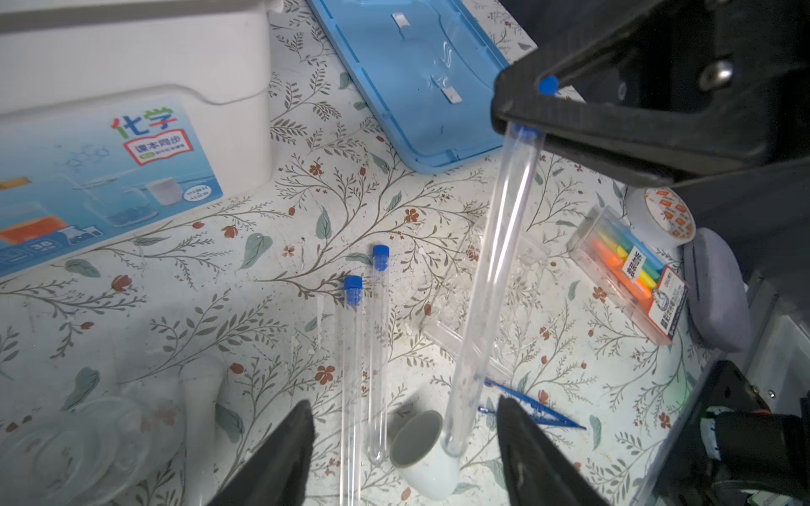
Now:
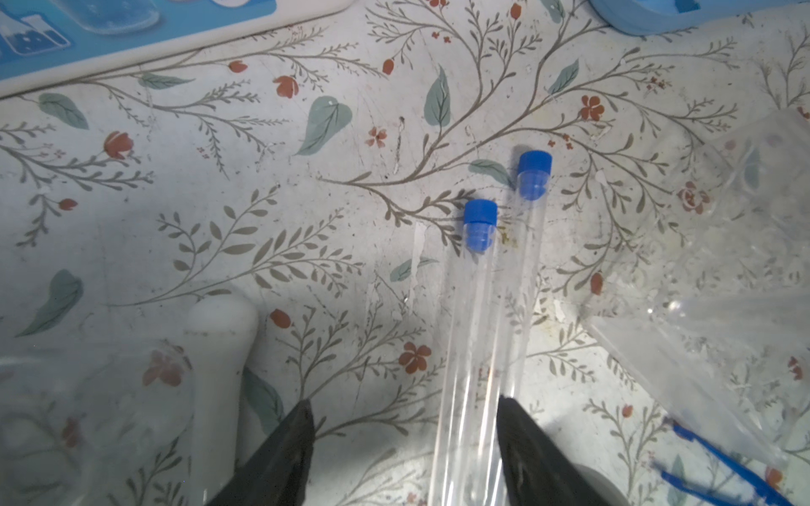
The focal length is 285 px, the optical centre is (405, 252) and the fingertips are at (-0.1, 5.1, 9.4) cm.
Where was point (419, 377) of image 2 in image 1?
[329, 385]
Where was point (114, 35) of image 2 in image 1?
[129, 225]
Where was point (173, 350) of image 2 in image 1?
[167, 402]
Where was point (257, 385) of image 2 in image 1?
[224, 413]
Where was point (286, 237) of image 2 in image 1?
[237, 318]
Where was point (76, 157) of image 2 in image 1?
[92, 295]
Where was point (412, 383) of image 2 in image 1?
[325, 390]
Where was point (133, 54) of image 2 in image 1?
[135, 231]
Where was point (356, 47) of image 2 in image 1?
[271, 203]
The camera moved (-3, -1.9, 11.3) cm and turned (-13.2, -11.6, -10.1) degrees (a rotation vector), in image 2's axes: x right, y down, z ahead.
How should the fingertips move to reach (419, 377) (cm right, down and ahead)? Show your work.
In image 1: (329, 385)
Lens distortion: small
With the camera's turn undone = (329, 385) rotated by (13.2, 11.6, 10.1) degrees = (377, 300)
Disparity in y = 300 - 377 = -77 px
Pixels from centre = 300 - 252 = 48 px
Depth = (focal length * move down - pixels from centre * move ahead) / disparity = (285 * (-1.9) - 48 * 11.3) / (-77) = (-541.5 - 542.4) / (-77) = -1083.9 / (-77) = 14.1 cm
Right of the camera: about 0.7 cm
Down from the camera: about 5.7 cm
Offset = (right, down, depth) - fingertips = (0.7, 5.7, 14.1) - (-0.1, 5.1, 9.4) = (0.8, 0.6, 4.7) cm
If I closed now, would that point be between the fingertips? no
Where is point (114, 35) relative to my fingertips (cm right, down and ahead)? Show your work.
In image 1: (129, 225)
Lens distortion: small
With the camera's turn undone = (129, 225) rotated by (13.2, 11.6, 10.1) degrees = (224, 126)
Disparity in x = 224 - 114 = 110 px
Pixels from centre = 224 - 405 = -181 px
Depth = (focal length * move right - pixels from centre * move ahead) / disparity = (285 * (-3) - (-181) * 11.3) / 110 = (-855 - (-2045.3)) / 110 = 1190.3 / 110 = 10.8 cm
Right of the camera: about -11.1 cm
Down from the camera: about -7.7 cm
Offset = (right, down, depth) - fingertips = (-11.1, -7.7, 10.8) - (-0.1, 5.1, 9.4) = (-11.0, -12.8, 1.4) cm
If I closed now, would that point be between the fingertips? no
